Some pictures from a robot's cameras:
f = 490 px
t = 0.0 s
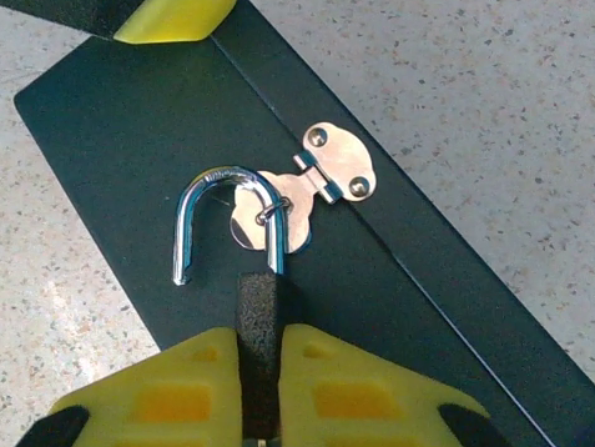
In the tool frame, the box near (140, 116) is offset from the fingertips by 33 mm to the left, 25 mm up and 61 mm forward.
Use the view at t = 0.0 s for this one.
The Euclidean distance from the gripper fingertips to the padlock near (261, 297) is 12 mm.
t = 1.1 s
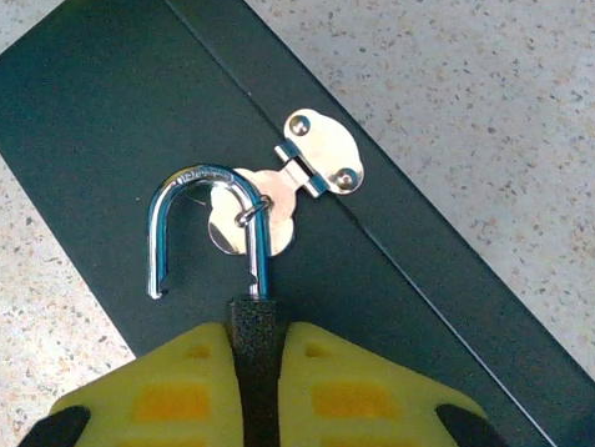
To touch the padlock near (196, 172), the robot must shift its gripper 14 mm to the left, 24 mm up and 29 mm forward.
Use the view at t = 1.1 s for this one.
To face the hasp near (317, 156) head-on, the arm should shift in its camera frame up.
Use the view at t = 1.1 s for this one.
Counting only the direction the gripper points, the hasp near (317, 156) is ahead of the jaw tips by 35 mm.
